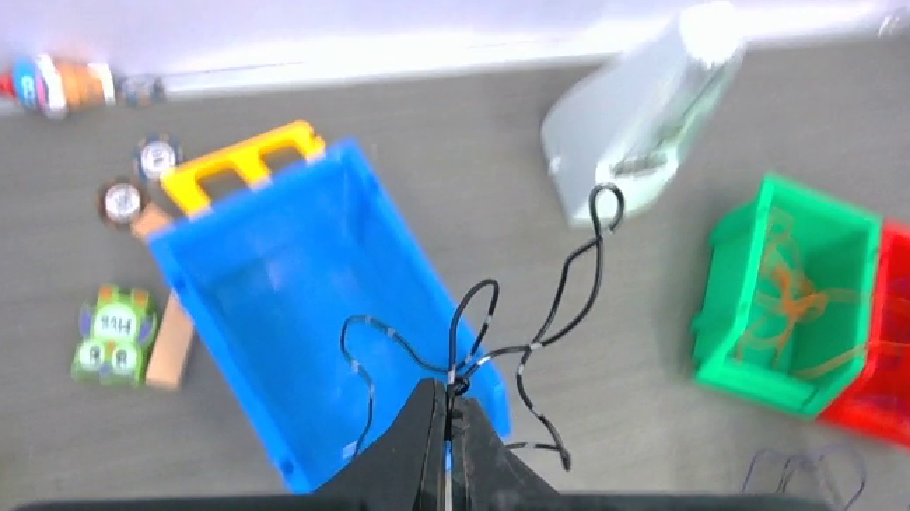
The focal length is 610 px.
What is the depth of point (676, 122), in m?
0.45
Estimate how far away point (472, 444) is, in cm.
10.0
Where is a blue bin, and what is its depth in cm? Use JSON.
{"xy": [297, 258], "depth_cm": 50.4}
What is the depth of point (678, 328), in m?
0.56
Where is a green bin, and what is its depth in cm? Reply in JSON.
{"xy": [821, 241], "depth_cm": 56.9}
